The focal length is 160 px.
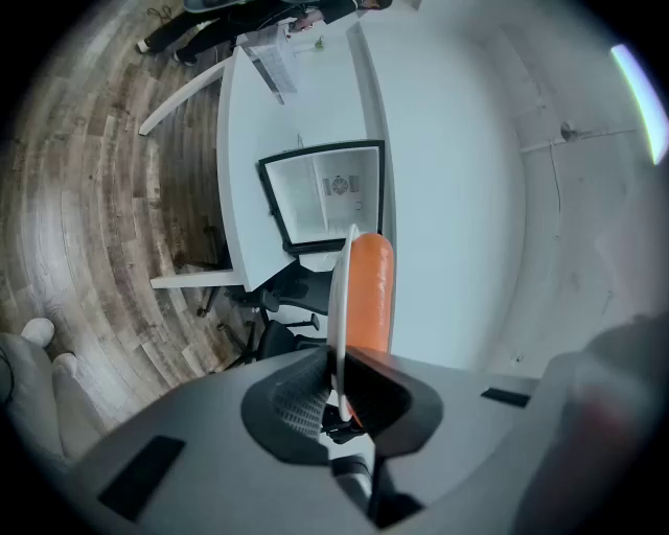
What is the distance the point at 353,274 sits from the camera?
13.1 cm

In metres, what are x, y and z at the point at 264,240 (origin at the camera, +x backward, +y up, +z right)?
(-0.586, 0.112, -0.278)

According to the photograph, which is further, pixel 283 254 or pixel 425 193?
pixel 425 193

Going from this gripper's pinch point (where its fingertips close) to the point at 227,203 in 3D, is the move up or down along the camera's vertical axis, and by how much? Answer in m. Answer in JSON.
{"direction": "up", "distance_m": 0.254}

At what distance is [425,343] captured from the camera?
1576mm

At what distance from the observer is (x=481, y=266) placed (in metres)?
1.250

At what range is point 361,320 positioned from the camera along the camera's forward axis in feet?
0.398

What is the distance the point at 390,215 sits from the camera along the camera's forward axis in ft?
4.076

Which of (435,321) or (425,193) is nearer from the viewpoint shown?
(425,193)

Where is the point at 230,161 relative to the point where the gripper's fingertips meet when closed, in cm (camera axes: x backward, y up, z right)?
(-26.4, 38.2, -32.7)

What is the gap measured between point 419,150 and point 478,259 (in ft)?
3.758

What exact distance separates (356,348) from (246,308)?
64.78 inches

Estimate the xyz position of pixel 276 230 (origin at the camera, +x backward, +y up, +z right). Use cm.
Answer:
(-69.2, 17.9, -27.2)

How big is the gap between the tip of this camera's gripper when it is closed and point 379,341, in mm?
32

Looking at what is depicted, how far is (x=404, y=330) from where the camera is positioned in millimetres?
1526

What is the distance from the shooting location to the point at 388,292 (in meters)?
0.132

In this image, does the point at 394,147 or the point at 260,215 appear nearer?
the point at 260,215

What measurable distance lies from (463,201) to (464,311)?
1149 millimetres

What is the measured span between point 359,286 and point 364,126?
153.4cm

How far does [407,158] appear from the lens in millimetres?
1075

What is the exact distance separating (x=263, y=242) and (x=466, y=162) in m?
1.746

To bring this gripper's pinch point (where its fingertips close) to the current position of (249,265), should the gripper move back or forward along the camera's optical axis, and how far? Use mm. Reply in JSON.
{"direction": "forward", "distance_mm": 368}

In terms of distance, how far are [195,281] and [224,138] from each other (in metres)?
0.533

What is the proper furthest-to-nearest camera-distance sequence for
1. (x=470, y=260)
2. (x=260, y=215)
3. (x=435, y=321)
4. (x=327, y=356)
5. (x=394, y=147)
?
(x=435, y=321) > (x=470, y=260) > (x=394, y=147) > (x=260, y=215) > (x=327, y=356)

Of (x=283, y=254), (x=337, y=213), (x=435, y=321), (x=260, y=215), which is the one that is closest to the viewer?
(x=260, y=215)

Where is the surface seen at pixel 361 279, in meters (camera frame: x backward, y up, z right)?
(-0.130, -0.009, 0.021)

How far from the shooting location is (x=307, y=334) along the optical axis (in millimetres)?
1472
